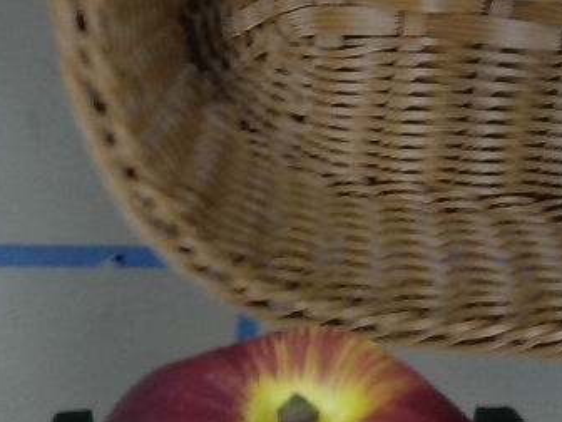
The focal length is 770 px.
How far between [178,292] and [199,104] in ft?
0.283

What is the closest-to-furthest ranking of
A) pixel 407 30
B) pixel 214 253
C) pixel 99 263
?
pixel 214 253 < pixel 407 30 < pixel 99 263

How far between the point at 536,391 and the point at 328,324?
14.7cm

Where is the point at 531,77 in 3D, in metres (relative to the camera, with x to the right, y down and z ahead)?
(0.101, -0.054, 0.318)

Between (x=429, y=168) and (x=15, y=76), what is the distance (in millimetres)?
172

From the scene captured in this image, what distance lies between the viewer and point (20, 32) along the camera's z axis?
11.48 inches

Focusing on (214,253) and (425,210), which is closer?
(214,253)

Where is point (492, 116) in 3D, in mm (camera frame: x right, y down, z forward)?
(86, -39, 321)

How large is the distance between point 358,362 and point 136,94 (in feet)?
0.460

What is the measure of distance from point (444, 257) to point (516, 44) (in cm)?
9.0

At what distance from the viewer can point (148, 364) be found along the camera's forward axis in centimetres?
34.5

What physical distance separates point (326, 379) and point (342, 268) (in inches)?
5.77

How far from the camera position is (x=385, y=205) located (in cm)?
31.8

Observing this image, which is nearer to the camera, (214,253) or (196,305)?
(214,253)

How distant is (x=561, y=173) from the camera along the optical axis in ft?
1.100

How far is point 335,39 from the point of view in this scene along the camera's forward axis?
0.302 metres

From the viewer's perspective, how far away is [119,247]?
0.325 meters

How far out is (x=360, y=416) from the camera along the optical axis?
137 mm

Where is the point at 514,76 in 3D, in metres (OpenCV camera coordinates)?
(0.094, -0.055, 0.317)

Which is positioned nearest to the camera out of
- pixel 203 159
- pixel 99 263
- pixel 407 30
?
pixel 203 159

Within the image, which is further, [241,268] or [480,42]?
[480,42]

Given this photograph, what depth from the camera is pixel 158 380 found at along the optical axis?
0.143 metres

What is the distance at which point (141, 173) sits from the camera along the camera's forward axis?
246mm
